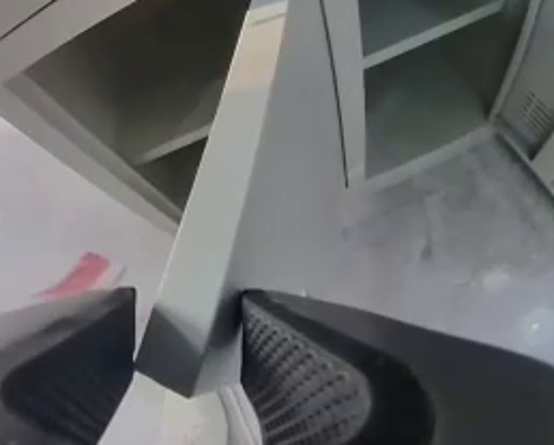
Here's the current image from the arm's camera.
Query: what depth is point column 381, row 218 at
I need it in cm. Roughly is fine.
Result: 58 cm
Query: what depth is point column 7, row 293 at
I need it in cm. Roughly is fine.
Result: 33 cm
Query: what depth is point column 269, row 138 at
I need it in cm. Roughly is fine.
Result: 13 cm
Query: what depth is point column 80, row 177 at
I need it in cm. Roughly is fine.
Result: 34 cm
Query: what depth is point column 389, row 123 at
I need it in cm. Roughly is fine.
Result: 57 cm
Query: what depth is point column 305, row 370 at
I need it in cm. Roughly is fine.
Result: 9 cm
